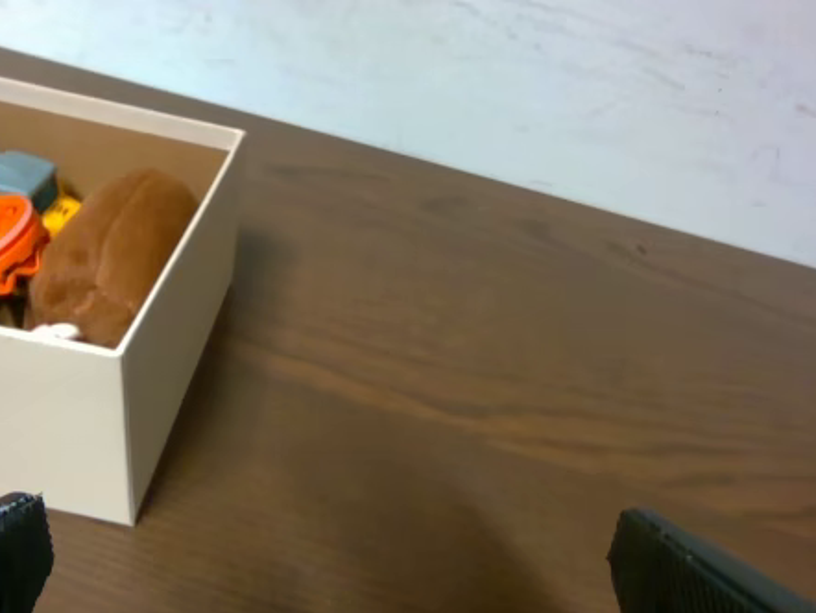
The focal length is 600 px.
Measured along the approach axis, the fingertips are short of the plush by 0.184m.
In this image, the plush sits on the gripper's left.
